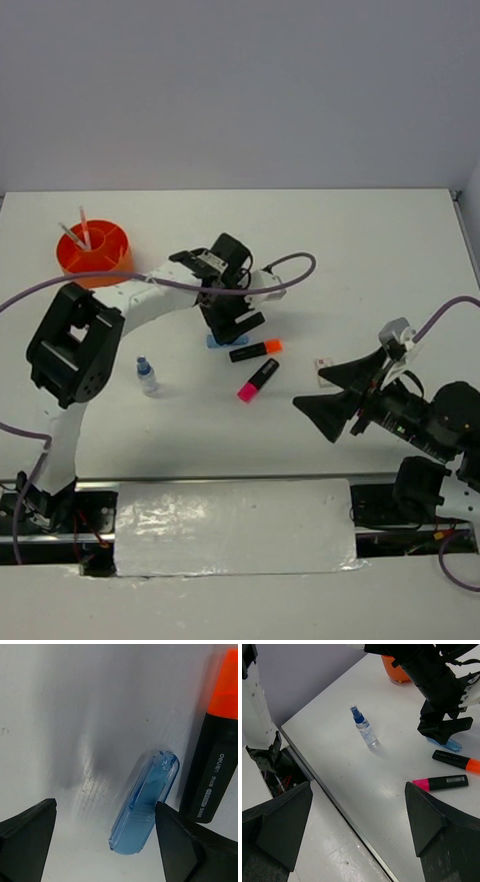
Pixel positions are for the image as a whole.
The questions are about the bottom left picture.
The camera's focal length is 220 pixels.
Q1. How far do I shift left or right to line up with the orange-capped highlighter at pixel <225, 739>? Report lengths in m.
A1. 0.068 m right to line up with the orange-capped highlighter at pixel <225, 739>.

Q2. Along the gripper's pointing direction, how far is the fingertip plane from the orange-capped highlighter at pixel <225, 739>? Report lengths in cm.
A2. Around 1.3 cm to go.

